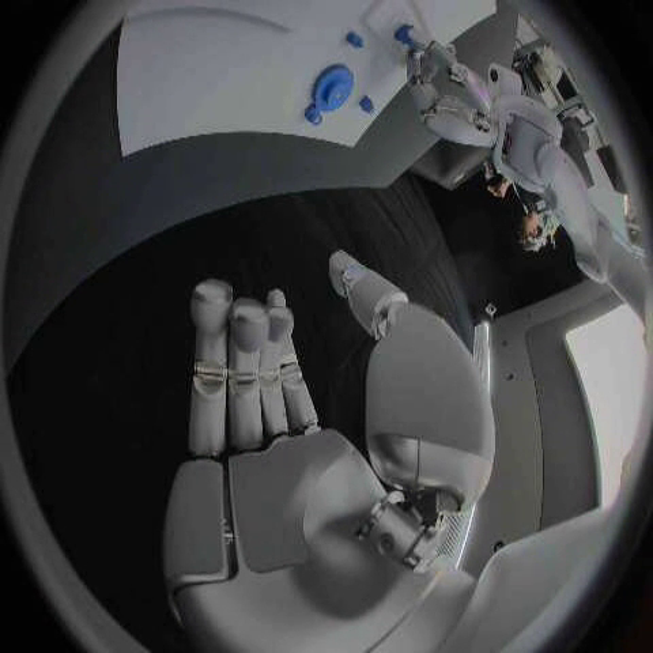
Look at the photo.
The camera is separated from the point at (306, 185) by 15 in.
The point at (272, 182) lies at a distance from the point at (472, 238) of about 134 in.
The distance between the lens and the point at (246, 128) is 7 in.
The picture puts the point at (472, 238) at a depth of 90 in.
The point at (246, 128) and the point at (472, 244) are 138 in apart.
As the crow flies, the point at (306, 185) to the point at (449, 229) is 120 in.
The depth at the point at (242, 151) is 8 in.
